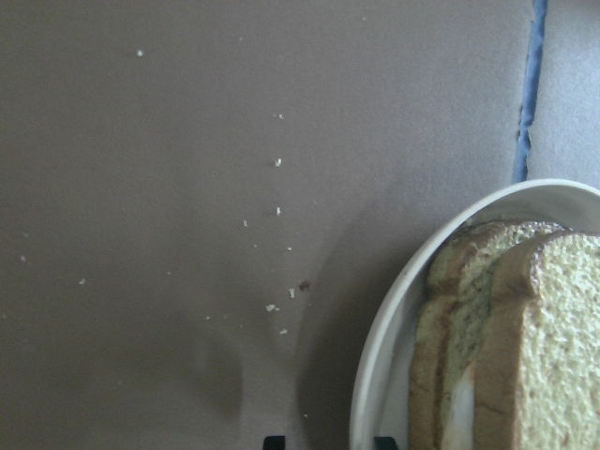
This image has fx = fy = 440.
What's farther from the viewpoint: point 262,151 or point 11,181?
point 262,151

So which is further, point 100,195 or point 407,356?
point 407,356

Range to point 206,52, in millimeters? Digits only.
161

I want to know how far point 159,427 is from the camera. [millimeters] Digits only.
158

